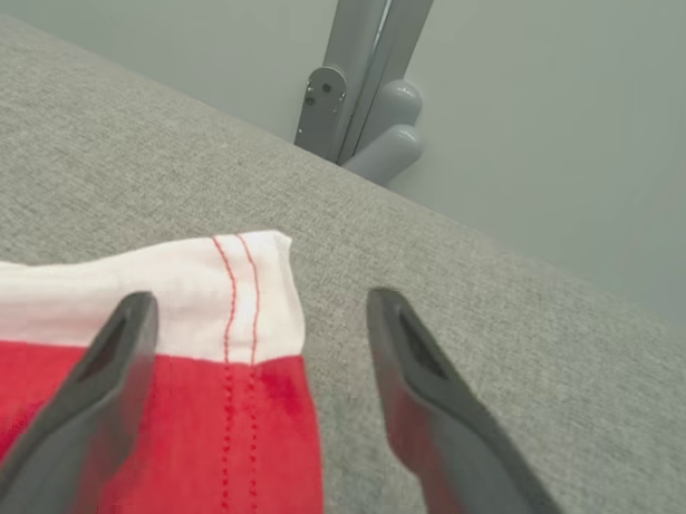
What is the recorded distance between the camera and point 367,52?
0.467m

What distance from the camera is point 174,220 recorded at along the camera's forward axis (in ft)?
0.551

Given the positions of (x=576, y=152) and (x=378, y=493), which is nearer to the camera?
(x=378, y=493)

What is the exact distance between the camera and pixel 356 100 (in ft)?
1.631

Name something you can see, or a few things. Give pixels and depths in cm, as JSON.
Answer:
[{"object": "metal post", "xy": [368, 27], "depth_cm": 45.3}]

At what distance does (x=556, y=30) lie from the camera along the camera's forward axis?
419 millimetres

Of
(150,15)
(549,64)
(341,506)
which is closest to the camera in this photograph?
(341,506)

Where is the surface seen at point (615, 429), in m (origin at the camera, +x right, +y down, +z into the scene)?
(0.077, 0.050, 0.173)

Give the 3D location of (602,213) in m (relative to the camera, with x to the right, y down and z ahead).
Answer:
(0.208, -0.035, 0.491)

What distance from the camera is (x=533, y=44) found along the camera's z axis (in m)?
0.429

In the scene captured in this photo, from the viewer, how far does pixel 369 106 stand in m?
0.497

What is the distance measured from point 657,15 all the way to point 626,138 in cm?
8.9

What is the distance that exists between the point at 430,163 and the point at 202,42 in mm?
236

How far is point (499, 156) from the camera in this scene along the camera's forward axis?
19.34 inches

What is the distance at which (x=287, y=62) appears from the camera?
0.490 metres

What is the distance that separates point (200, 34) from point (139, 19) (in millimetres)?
65

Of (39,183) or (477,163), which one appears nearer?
(39,183)

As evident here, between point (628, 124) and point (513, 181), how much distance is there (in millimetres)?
91
